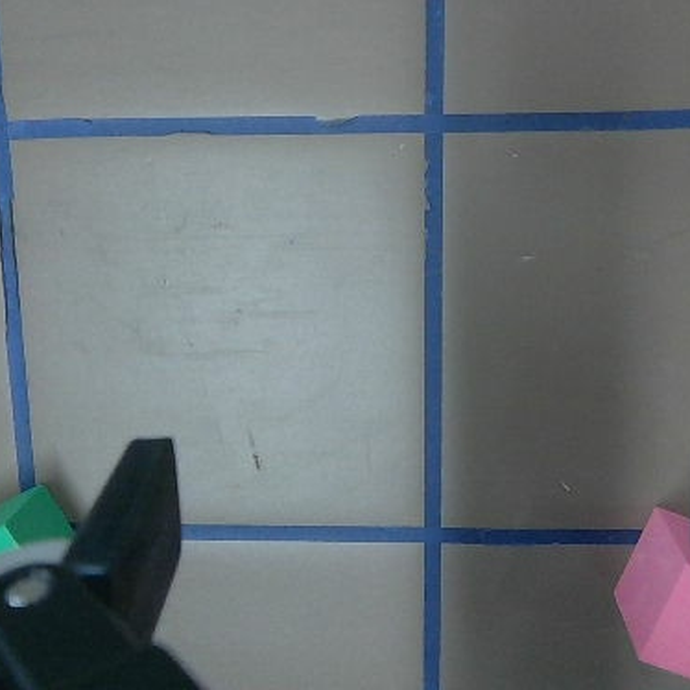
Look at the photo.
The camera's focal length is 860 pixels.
Is the green cube at 28,519 further left than the gripper is? Write 1 for yes and 0 for no.

1

What forward distance along the tool axis separates the fingertips from the pink cube at 683,626? In millimetres, please. Digits only.

242

Tell me the sideways offset of the pink cube at 683,626 relative to the end effector. In millimetres, please. Digits only. Positive means right.

140

